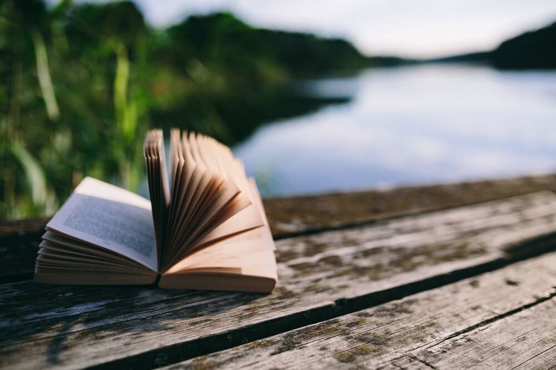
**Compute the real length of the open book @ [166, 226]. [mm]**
About 199 mm.

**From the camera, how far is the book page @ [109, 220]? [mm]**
About 481 mm.

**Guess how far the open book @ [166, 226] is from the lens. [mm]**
About 434 mm.

